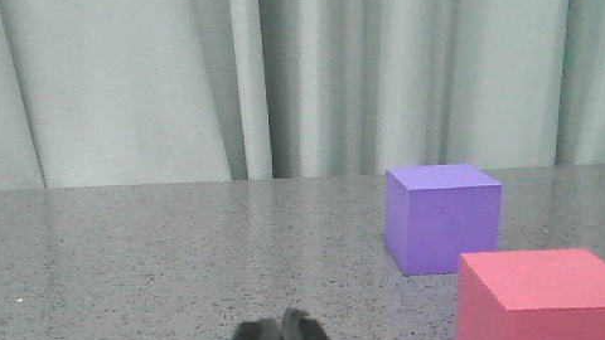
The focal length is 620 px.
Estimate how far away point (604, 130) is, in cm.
66.8
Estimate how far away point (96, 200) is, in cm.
60.4
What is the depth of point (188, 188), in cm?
63.8
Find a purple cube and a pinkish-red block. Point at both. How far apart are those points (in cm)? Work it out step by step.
Purple cube: at (443, 208), depth ≈ 39.4 cm
Pinkish-red block: at (557, 333), depth ≈ 23.6 cm
Offset in the image plane ≈ 5.0 cm
Depth offset = 39.4 − 23.6 = 15.8 cm
Total distance = √(offset in the image plane² + depth offset²) = √(5.0² + 15.8²) = 16.6 cm
